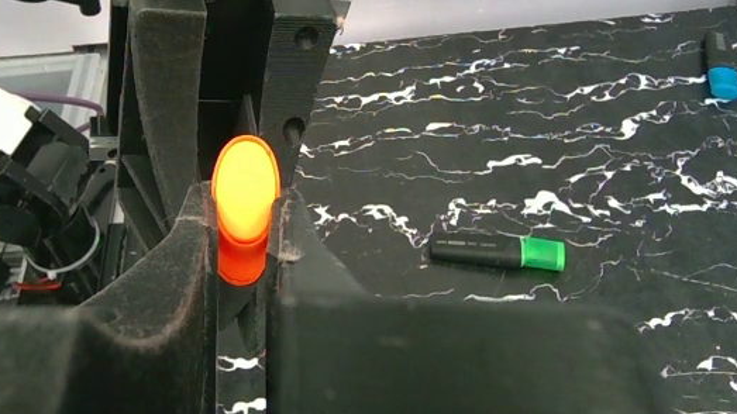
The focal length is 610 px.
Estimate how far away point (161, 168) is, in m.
0.189
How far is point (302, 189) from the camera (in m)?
0.569
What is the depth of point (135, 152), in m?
0.217
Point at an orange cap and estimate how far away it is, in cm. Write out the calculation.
Position in the image: (247, 166)
Edge pixels: (245, 135), (245, 285)
Size in the image = 285 - 135 = 150 px
Physical size ~ 3.2 cm
Depth = focal length * physical size / size in the image = 610 * 3.2 / 150 = 13.0 cm
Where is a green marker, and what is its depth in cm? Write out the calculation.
Position in the image: (471, 249)
Edge pixels: (429, 247), (565, 255)
Size in the image = sqrt((565 - 429)**2 + (255 - 247)**2) = 136 px
Physical size ~ 10.5 cm
Depth = focal length * physical size / size in the image = 610 * 10.5 / 136 = 47.1 cm
